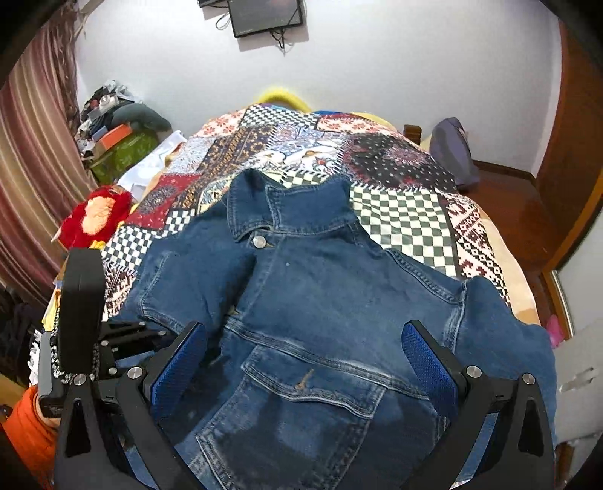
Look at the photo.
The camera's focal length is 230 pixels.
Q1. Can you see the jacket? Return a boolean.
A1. True

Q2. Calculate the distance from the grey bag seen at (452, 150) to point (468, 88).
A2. 516mm.

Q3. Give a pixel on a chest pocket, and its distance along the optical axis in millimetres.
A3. (312, 384), 183mm

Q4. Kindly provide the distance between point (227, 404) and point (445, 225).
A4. 352mm.

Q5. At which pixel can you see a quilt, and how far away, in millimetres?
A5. (407, 218), 323mm

